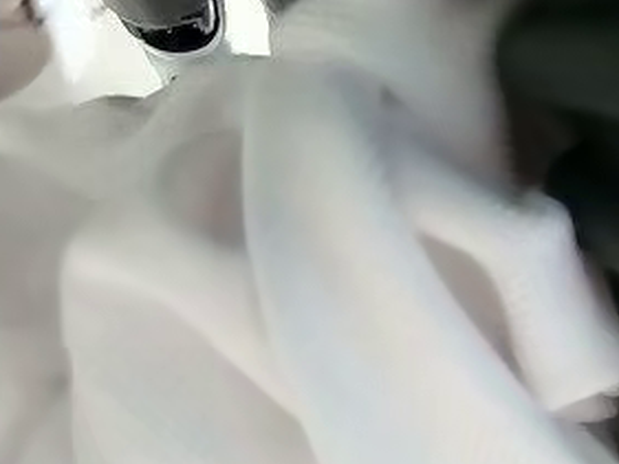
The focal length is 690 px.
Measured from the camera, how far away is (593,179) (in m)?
0.058

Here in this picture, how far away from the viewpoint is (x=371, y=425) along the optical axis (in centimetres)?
5.8

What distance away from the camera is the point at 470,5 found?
0.061m

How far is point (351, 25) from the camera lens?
62mm

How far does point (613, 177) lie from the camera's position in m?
0.057

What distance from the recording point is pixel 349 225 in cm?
5.9

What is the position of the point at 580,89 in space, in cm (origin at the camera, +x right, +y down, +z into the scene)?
(2.1, -1.1, 5.5)

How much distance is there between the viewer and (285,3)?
10.7cm

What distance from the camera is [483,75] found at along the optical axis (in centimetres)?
6.2

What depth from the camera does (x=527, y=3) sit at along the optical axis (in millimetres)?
59
